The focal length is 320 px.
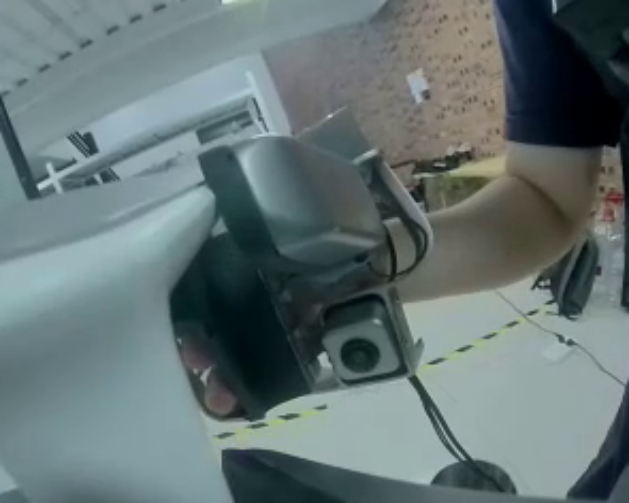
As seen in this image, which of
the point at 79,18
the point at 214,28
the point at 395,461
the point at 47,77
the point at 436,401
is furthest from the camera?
the point at 214,28

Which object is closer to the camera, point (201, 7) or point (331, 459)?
point (331, 459)

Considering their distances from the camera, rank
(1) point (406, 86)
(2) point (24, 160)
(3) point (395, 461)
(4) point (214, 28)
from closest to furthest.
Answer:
(2) point (24, 160) < (3) point (395, 461) < (4) point (214, 28) < (1) point (406, 86)

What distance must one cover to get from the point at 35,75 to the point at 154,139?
1.383 meters

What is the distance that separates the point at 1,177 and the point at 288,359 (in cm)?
34.0

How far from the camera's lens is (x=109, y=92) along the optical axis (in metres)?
2.721

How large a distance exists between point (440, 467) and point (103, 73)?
395.8cm

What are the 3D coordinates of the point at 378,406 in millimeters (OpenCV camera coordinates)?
(339, 720, 1508)

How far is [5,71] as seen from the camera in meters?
1.754

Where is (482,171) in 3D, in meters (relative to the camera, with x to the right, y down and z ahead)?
(1.256, -0.584, 2.446)

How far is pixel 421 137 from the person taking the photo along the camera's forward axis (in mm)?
3819

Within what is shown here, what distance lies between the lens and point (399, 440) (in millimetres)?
1285

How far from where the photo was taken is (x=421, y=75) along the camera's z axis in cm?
335.9

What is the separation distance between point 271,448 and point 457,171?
2489 millimetres

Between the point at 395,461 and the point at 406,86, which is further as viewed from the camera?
the point at 406,86

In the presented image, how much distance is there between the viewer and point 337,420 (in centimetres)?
145.2

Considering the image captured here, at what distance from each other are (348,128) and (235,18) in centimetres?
361.5

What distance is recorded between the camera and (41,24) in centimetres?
160.1

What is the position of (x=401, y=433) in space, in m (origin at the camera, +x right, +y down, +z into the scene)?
(0.415, 0.753, 1.317)

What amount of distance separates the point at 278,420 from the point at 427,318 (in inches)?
46.20

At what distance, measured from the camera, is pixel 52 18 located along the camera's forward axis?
1.621m

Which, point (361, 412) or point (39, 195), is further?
point (361, 412)

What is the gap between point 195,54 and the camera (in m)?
2.900
